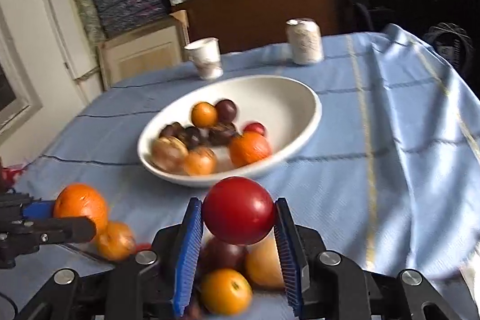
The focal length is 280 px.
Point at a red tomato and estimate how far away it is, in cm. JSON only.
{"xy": [238, 210], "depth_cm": 11.3}
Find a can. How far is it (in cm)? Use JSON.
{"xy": [303, 31], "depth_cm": 51.0}
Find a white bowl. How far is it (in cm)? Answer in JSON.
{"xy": [286, 106], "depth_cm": 41.5}
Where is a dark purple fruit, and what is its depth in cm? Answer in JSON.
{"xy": [226, 108], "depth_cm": 39.5}
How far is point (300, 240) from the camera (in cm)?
9.1
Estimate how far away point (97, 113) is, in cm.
65.1
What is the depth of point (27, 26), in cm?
112.8
